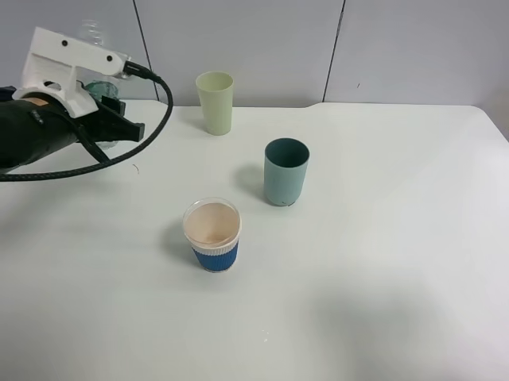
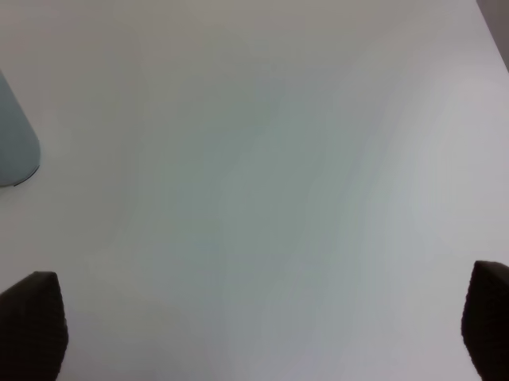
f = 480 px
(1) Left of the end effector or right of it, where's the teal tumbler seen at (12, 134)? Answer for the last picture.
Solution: Left
